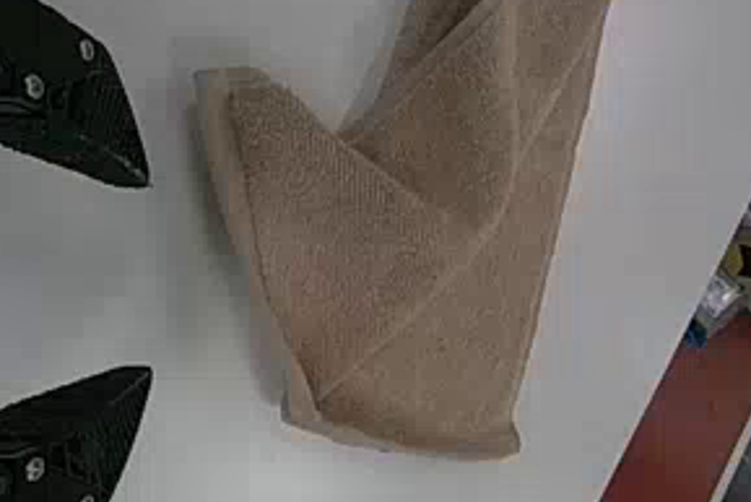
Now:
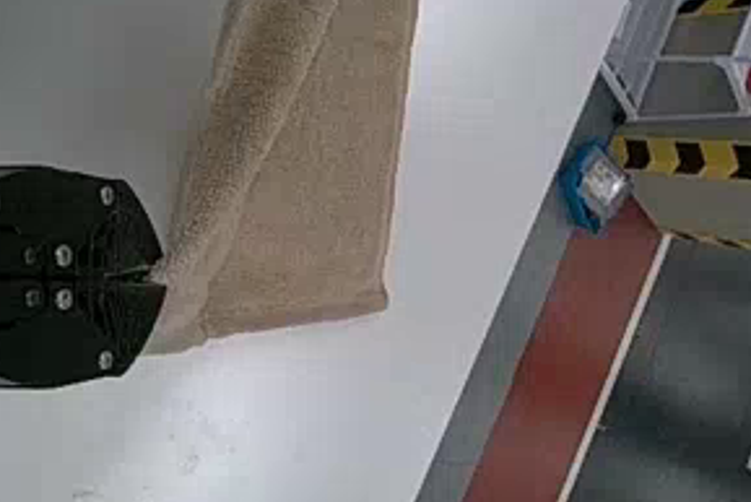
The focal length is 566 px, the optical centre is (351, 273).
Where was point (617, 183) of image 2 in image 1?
[728, 293]
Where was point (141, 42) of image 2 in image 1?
[176, 187]
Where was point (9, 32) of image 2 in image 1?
[6, 177]
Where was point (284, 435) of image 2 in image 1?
out of view
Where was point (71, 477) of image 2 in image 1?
out of view
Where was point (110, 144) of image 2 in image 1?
[121, 310]
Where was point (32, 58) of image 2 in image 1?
[32, 208]
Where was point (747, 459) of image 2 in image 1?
out of view
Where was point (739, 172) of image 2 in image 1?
out of view
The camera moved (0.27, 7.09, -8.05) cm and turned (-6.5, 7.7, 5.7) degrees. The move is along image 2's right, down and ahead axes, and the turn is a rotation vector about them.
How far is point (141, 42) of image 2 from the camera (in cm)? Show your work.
Same point in image 1: (176, 187)
Lens distortion: small
Corrected for the turn = (176, 187) rotated by (6.5, -7.7, -5.7) degrees = (71, 137)
Parallax in y = 137 - 42 = 95 px
Pixels from centre = 137 - 273 = -136 px
Depth = (focal length × move down - pixels from centre × move ahead) / parallax = (566 × 7.09 - (-136) × (-8.05)) / 95 = (4012.94 - 1094.8) / 95 = 2918.14 / 95 = 30.7 cm
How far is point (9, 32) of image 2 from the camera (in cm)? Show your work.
Same point in image 1: (6, 177)
Lens distortion: small
Corrected for the turn = (6, 177) rotated by (6.5, -7.7, -5.7) degrees = (-131, 140)
Parallax in x = -131 - 9 = -140 px
Pixels from centre = -131 - 351 = -482 px
Depth = (focal length × move right - pixels from centre × move ahead) / parallax = (566 × 0.27 - (-482) × (-8.05)) / (-140) = (152.82 - 3880.1) / (-140) = -3727.28 / (-140) = 26.6 cm
